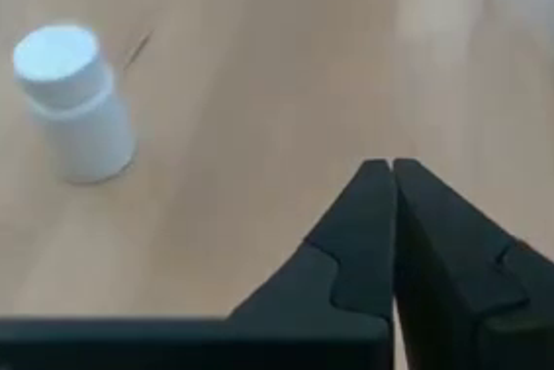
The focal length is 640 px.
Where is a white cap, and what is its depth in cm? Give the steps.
Location: (59, 63)
Opposite edges: (20, 84), (99, 49)
Apparent size = √((99 - 20)² + (84 - 49)²) = 86 px
Actual size ≈ 3.4 cm
Depth = focal length · actual size / apparent size = 640 · 3.4 / 86 = 25.3 cm
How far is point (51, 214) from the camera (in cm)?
29.6
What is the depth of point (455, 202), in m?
0.089
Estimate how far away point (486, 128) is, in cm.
34.2
